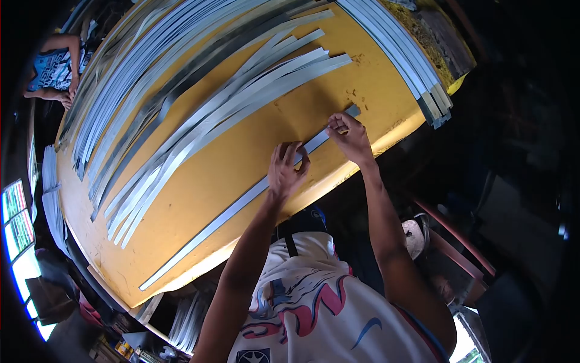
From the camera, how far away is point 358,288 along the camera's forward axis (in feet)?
0.84

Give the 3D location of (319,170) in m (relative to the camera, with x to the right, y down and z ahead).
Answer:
(0.085, -0.054, 0.473)

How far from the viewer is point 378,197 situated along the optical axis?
0.37m

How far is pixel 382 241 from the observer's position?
367 millimetres

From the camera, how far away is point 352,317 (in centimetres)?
20.9

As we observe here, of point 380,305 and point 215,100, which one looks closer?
point 380,305

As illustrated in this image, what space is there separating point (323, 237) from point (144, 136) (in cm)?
65.7

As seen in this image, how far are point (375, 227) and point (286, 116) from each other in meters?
0.34

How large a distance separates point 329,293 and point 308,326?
68 mm

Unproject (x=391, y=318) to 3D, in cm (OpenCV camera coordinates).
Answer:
(13.9, 16.9, 17.6)

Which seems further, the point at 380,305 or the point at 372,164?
the point at 372,164

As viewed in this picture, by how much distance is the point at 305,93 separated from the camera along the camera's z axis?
0.42 meters

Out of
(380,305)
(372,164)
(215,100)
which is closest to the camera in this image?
(380,305)

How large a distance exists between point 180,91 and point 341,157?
46.8 cm

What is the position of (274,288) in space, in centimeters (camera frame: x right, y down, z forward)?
(-2.6, 20.7, 36.3)

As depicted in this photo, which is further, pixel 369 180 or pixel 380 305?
pixel 369 180

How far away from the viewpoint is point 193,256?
0.56 meters

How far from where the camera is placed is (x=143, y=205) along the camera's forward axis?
1.636 feet

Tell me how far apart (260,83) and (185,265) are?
2.099 ft

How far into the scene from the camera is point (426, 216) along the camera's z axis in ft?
2.83

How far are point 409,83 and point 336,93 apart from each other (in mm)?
253

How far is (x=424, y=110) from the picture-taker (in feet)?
1.38

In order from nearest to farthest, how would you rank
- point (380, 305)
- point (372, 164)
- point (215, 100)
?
point (380, 305) → point (372, 164) → point (215, 100)
